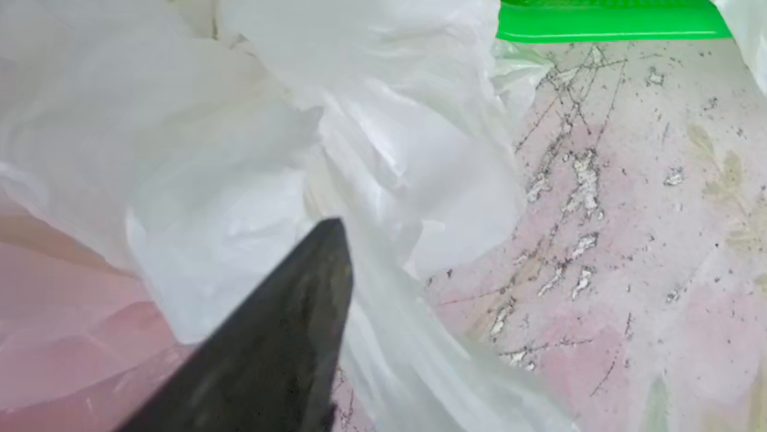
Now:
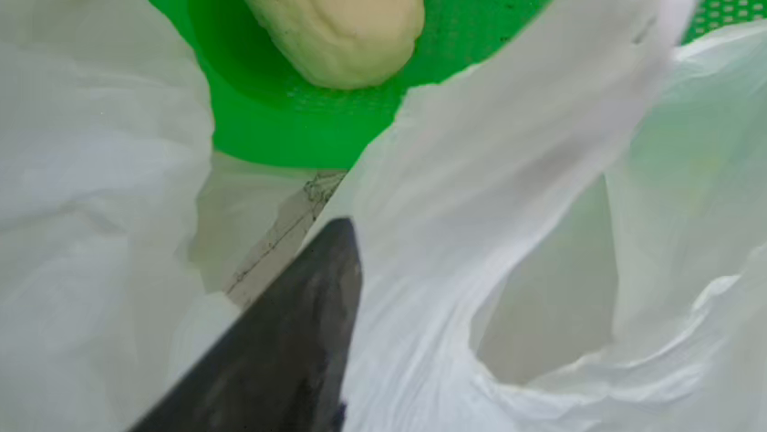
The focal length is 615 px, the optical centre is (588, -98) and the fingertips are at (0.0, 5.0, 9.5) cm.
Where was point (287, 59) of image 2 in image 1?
out of view
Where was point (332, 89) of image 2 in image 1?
out of view
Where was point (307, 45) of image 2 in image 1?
out of view
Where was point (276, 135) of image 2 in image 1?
[528, 20]
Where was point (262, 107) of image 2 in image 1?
[512, 6]
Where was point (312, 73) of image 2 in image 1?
out of view
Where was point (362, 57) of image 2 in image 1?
out of view
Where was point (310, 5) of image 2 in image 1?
out of view
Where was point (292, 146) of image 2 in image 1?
[540, 26]
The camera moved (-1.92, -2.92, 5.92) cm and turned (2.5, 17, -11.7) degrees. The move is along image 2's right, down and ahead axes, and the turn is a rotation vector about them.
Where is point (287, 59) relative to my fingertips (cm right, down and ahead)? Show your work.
In image 1: out of view, so can't triangulate
Depth by eye ≈ 28.7 cm
Right of the camera ≈ -14.0 cm
Down from the camera ≈ 6.9 cm
Offset = (right, down, depth) − fingertips = (-14.0, 6.9, 28.7) − (0.0, 5.0, 9.5) = (-14.0, 1.9, 19.2) cm
Is that point where the fingertips would close? no
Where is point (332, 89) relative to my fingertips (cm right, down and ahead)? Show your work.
In image 1: out of view, so can't triangulate
Depth by eye ≈ 29.5 cm
Right of the camera ≈ -12.3 cm
Down from the camera ≈ 8.4 cm
Offset = (right, down, depth) − fingertips = (-12.3, 8.4, 29.5) − (0.0, 5.0, 9.5) = (-12.3, 3.4, 20.0) cm
Is that point where the fingertips would close? no
